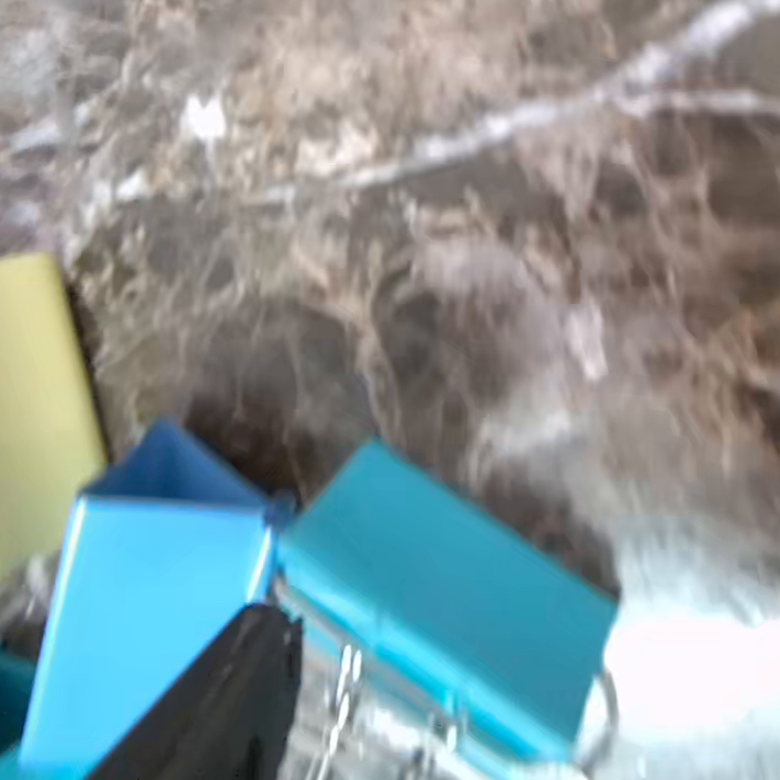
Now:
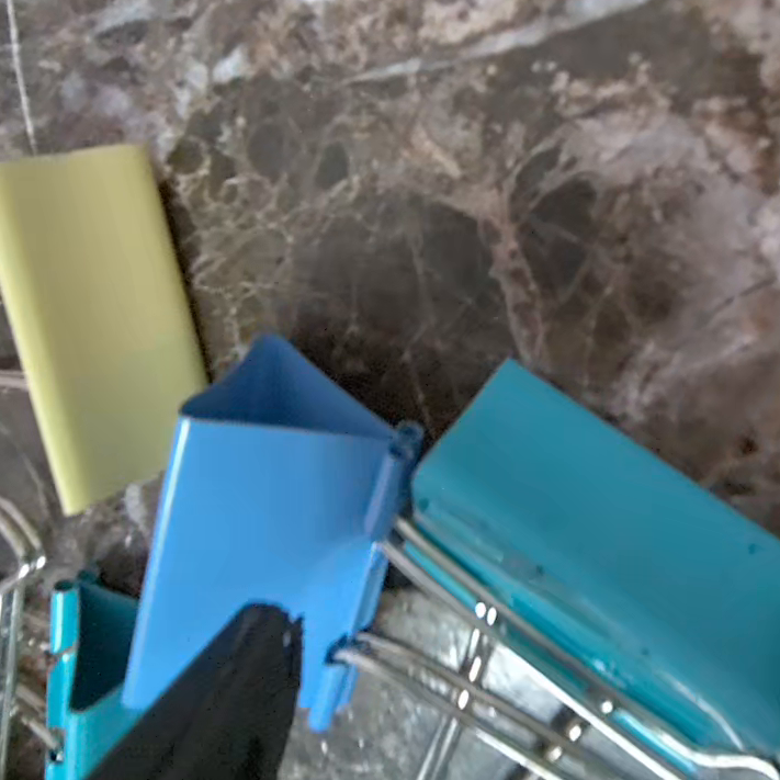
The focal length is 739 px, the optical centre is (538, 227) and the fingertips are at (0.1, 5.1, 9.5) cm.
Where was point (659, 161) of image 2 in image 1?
[490, 277]
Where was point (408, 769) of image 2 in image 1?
out of view
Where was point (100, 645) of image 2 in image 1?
out of view
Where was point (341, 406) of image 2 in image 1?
[226, 482]
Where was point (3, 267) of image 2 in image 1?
out of view
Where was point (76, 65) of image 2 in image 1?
out of view
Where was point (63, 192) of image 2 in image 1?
out of view
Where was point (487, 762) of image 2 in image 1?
out of view
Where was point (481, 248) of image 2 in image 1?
[348, 346]
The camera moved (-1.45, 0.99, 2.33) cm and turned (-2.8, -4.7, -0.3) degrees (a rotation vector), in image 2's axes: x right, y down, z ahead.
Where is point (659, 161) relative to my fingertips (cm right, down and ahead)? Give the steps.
In image 1: (490, 277)
Lens distortion: small
With the camera's turn undone = (490, 277) rotated by (2.8, 4.7, 0.3) degrees = (551, 241)
Shift in x = 551 - 659 = -108 px
Pixels from centre = 551 - 538 = 13 px
Depth = (focal length * move right - pixels from centre * move ahead) / shift = (739 * (-1.45) - 13 * 2.33) / (-108) = (-1071.55 - 30.29) / (-108) = -1101.84 / (-108) = 10.2 cm
Right of the camera = (x - centre x) * depth / focal length = (659 - 538) * 10.2 / 739 = 1.7 cm
Down from the camera = (y - centre y) * depth / focal length = (161 - 227) * 10.2 / 739 = -0.9 cm
From the fingertips = (right, down, depth) - fingertips = (1.7, -0.9, 10.2) - (0.1, 5.1, 9.5) = (1.6, -6.0, 0.7) cm
Between the fingers? no
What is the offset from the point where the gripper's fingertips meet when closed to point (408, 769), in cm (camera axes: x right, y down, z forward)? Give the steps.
In image 1: out of view, so can't triangulate
Depth ~ 12.8 cm
Right of the camera ~ -2.3 cm
Down from the camera ~ 8.8 cm
From the fingertips = (right, down, depth) - fingertips = (-2.3, 8.8, 12.8) - (0.1, 5.1, 9.5) = (-2.4, 3.7, 3.3) cm
Between the fingers? no
